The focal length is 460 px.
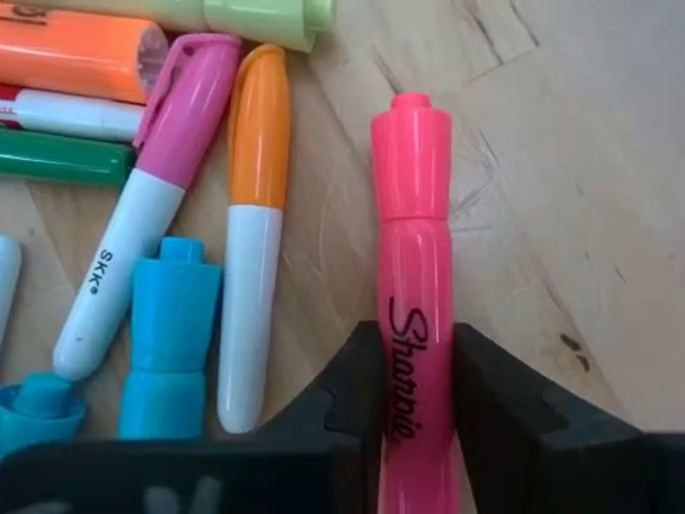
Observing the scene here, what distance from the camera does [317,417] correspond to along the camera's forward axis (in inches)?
2.50

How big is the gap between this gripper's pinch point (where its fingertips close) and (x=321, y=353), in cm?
2.3

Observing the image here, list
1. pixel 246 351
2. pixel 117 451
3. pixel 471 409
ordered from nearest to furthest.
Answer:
pixel 117 451, pixel 471 409, pixel 246 351

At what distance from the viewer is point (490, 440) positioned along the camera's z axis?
72mm

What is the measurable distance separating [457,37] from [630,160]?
2.08 inches

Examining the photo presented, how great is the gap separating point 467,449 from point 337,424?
0.120ft

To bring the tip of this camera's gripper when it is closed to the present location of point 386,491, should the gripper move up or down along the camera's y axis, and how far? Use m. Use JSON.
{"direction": "down", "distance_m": 0.030}

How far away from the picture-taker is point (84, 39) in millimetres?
105

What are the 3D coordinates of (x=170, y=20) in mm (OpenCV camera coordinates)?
(-39, -54, 108)

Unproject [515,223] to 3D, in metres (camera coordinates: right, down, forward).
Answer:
(0.043, -0.008, 0.111)

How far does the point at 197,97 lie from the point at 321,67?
3.1 cm

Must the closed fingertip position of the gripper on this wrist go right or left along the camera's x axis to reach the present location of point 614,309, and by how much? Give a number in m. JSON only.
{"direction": "right", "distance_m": 0.048}

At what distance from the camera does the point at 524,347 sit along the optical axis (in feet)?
0.357

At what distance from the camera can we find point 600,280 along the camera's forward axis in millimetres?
109

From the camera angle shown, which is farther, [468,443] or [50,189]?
[50,189]

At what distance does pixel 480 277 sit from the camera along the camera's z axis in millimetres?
111

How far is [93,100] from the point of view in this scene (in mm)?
110

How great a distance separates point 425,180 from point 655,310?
66 millimetres

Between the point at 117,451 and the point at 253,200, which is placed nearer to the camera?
the point at 117,451

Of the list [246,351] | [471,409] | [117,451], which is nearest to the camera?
[117,451]

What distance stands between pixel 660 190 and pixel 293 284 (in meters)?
0.093

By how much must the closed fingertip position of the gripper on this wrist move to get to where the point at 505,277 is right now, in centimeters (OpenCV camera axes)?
(2.2, -1.4, 0.2)

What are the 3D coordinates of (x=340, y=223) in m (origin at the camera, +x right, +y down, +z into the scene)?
(0.000, -0.008, 0.114)

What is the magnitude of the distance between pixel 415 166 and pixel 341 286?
0.035 meters

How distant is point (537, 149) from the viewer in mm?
112

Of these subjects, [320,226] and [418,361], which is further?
[320,226]

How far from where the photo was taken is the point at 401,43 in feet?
0.381
